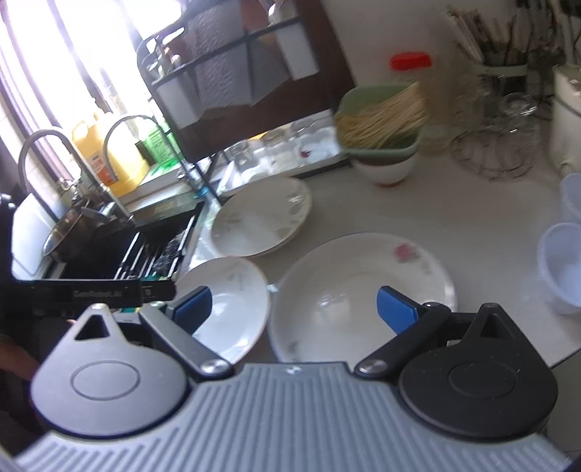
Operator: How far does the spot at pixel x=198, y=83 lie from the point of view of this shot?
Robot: 398mm.
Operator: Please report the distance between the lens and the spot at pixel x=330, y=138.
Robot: 548mm.
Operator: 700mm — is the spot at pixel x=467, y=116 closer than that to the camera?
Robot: Yes.
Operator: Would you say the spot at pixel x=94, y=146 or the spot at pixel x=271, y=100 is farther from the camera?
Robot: The spot at pixel x=94, y=146.
